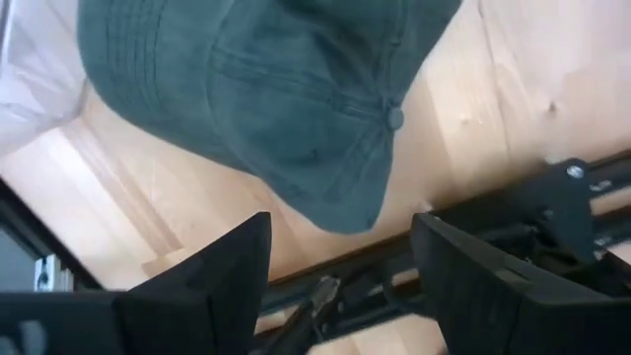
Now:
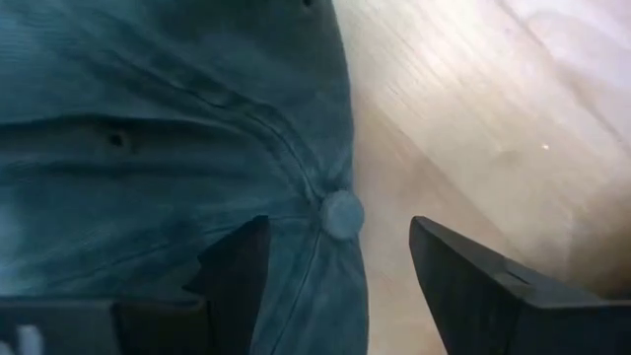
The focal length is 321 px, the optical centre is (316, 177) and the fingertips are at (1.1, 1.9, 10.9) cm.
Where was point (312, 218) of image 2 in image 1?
[381, 115]
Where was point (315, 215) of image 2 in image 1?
[383, 114]
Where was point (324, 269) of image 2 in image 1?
[378, 140]
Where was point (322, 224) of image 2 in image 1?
[386, 118]
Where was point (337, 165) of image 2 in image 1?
[399, 97]
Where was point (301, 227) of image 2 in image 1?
[373, 118]
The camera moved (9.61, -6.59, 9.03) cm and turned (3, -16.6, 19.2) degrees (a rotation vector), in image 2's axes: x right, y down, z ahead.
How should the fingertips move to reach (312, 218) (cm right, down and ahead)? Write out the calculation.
In image 1: (381, 115)
Lens distortion: small
Without the rotation = (381, 115) rotated by (-3, 16.6, -19.2) degrees = (459, 91)
Parallax in x = 459 - 312 = 147 px
Pixels from centre = 459 - 316 = 143 px
Depth = (focal length * move right - pixels from centre * move ahead) / parallax = (321 * 9.61 - 143 * 9.03) / 147 = (3084.81 - 1291.29) / 147 = 1793.52 / 147 = 12.2 cm
Right of the camera = (x - centre x) * depth / focal length = (312 - 316) * 12.2 / 321 = -0.2 cm
Down from the camera = (y - centre y) * depth / focal length = (218 - 177) * 12.2 / 321 = 1.6 cm
Offset = (right, down, depth) - fingertips = (-0.2, 1.6, 12.2) - (1.1, 1.9, 10.9) = (-1.3, -0.3, 1.3) cm
Is that point where the fingertips would close? maybe
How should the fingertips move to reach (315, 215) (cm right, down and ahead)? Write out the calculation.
In image 1: (383, 114)
Lens distortion: small
Without the rotation = (383, 114) rotated by (-3, 16.6, -19.2) degrees = (461, 89)
Parallax in x = 461 - 315 = 146 px
Pixels from centre = 461 - 316 = 145 px
Depth = (focal length * move right - pixels from centre * move ahead) / parallax = (321 * 9.61 - 145 * 9.03) / 146 = (3084.81 - 1309.35) / 146 = 1775.46 / 146 = 12.2 cm
Right of the camera = (x - centre x) * depth / focal length = (315 - 316) * 12.2 / 321 = 0.0 cm
Down from the camera = (y - centre y) * depth / focal length = (215 - 177) * 12.2 / 321 = 1.4 cm
Offset = (right, down, depth) - fingertips = (0.0, 1.4, 12.2) - (1.1, 1.9, 10.9) = (-1.1, -0.5, 1.3) cm
Is that point where the fingertips would close? maybe
